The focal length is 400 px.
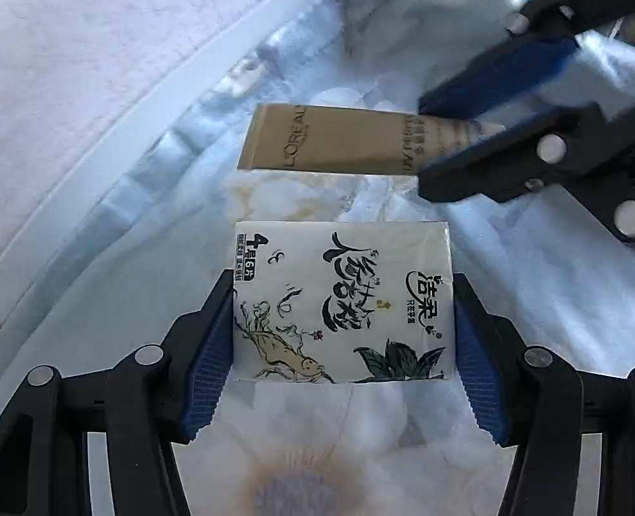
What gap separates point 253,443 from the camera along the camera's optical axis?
142mm

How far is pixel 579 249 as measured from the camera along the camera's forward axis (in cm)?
15.4

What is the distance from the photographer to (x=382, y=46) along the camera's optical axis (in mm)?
197

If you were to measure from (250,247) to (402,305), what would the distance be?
0.05 meters

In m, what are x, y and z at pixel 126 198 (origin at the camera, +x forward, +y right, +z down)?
(0.175, -0.094, -0.027)

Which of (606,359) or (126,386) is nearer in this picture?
(126,386)

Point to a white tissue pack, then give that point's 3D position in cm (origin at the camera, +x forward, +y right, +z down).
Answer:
[343, 301], at (10.7, 0.7, 1.2)

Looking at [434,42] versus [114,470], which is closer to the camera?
[114,470]

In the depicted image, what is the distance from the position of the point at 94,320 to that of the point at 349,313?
0.406ft

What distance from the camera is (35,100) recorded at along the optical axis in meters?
0.14

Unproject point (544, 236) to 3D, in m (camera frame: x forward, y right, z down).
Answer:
(0.157, 0.102, -0.007)

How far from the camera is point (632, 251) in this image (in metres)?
0.15

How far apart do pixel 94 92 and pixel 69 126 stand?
0.02 metres

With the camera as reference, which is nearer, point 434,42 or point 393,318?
point 393,318

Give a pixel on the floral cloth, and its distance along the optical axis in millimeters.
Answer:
(320,493), 134 millimeters

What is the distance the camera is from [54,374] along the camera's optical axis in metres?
0.07

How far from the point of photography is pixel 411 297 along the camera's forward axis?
0.11 metres

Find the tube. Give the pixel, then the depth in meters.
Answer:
(332, 140), 0.124 meters

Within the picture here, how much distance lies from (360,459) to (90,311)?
13.3 centimetres

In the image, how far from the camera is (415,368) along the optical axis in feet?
0.34
